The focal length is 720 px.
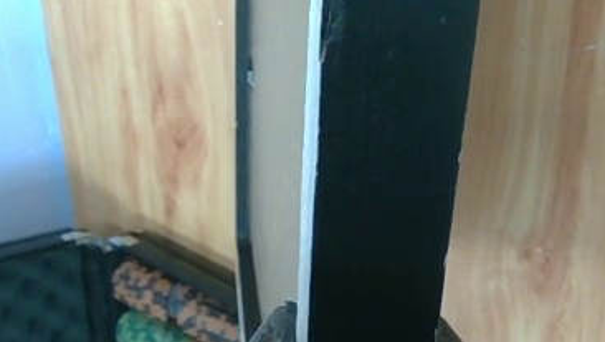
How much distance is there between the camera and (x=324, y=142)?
9.3cm

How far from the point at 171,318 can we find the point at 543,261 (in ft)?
0.93

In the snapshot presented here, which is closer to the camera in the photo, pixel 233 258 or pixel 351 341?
pixel 351 341

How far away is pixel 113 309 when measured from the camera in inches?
22.65

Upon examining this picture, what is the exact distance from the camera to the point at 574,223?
0.34m

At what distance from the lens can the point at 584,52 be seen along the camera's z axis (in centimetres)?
31.8

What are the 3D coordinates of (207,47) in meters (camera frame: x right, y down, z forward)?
(-0.060, -0.079, 0.482)

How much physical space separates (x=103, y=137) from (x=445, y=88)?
0.53m

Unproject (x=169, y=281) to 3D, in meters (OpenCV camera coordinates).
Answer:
(-0.095, 0.081, 0.524)

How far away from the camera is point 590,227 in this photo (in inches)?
13.17

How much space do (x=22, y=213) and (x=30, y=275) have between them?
93 millimetres

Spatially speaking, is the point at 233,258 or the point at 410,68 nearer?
the point at 410,68

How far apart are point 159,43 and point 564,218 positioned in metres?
0.30

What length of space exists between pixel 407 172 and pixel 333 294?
0.82 inches

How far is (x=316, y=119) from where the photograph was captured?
93 mm

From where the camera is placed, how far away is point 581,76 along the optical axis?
0.32 m

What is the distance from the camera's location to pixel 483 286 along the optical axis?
1.261ft

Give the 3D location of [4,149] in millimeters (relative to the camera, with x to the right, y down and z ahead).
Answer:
(-239, -16, 604)

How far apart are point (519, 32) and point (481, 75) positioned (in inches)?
1.13

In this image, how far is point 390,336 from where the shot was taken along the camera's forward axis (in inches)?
4.08
